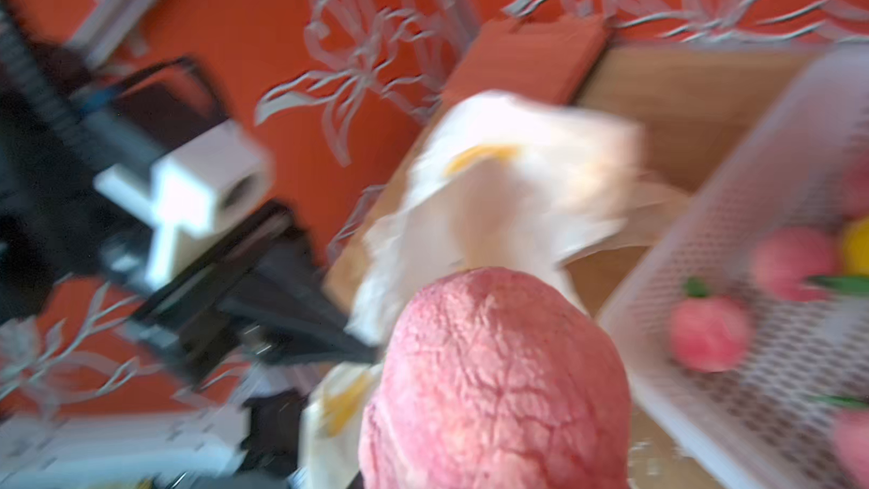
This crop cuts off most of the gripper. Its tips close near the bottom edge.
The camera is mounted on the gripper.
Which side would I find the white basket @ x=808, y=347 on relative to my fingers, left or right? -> right
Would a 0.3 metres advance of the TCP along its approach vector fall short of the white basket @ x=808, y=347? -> no
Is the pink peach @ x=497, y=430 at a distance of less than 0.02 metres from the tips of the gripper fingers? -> no
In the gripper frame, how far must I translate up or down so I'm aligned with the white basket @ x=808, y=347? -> down by 0.115 metres
